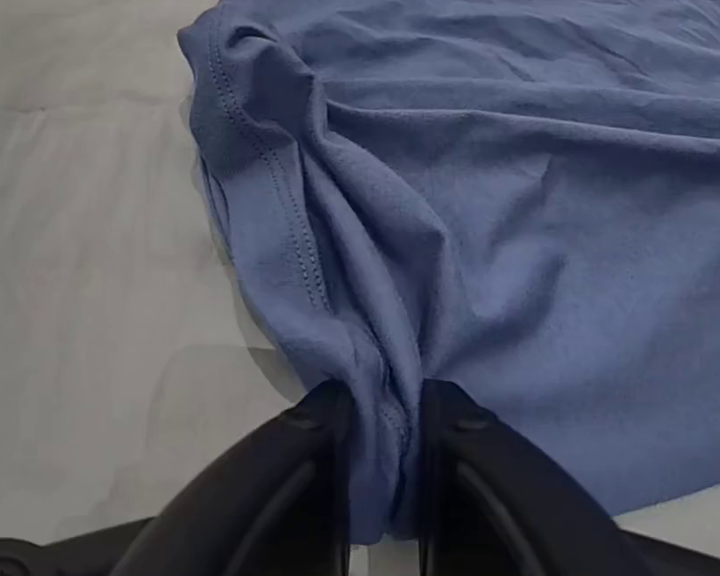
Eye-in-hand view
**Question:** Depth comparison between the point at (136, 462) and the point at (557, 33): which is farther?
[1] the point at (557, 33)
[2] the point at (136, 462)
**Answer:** [1] the point at (557, 33)

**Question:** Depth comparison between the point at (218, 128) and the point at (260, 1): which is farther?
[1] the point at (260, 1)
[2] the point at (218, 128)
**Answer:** [1] the point at (260, 1)

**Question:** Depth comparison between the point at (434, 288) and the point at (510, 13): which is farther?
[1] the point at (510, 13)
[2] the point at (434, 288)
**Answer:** [1] the point at (510, 13)

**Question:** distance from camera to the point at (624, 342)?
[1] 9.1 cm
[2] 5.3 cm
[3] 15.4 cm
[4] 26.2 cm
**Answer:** [3] 15.4 cm

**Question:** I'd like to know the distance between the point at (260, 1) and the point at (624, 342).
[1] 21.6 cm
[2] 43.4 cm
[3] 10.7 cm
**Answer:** [1] 21.6 cm

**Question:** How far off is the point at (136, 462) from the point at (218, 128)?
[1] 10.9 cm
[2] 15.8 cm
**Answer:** [1] 10.9 cm

